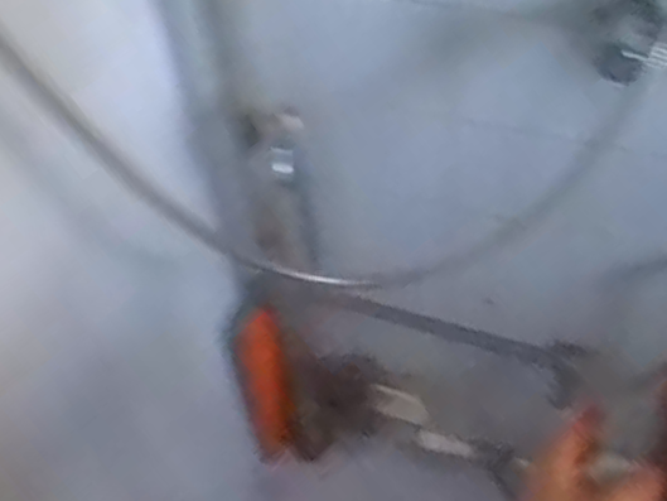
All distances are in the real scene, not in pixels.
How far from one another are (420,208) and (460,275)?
11.2 centimetres

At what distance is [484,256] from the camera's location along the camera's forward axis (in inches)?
43.21

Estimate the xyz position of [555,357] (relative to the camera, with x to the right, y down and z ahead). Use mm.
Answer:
(297, 141, 1165)

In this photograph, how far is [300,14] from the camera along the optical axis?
895mm

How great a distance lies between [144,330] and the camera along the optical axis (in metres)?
1.066

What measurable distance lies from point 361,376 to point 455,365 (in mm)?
142

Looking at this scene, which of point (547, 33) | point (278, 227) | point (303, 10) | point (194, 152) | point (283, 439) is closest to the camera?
point (547, 33)

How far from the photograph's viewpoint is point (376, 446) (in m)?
1.427

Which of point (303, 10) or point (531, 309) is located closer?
point (303, 10)

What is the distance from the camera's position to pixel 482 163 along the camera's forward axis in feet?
3.265

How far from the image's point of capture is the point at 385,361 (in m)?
1.334

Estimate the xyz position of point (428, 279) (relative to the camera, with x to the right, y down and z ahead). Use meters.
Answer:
(0.125, 0.036, 1.143)

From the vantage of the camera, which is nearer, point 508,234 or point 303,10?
point 303,10

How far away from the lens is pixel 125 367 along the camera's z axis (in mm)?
1076

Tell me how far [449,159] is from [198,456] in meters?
0.560

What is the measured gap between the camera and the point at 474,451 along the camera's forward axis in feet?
4.530

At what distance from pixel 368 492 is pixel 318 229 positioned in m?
0.505

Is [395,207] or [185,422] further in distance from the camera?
[185,422]

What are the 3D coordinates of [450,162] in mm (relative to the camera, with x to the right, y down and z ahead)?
(137, -103, 1009)

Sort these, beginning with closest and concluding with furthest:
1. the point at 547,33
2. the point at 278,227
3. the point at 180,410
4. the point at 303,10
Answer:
1. the point at 547,33
2. the point at 303,10
3. the point at 278,227
4. the point at 180,410

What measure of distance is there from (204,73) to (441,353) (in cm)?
58.9

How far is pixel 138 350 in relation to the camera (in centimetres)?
107.9

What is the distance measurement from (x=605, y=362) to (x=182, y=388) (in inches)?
21.79
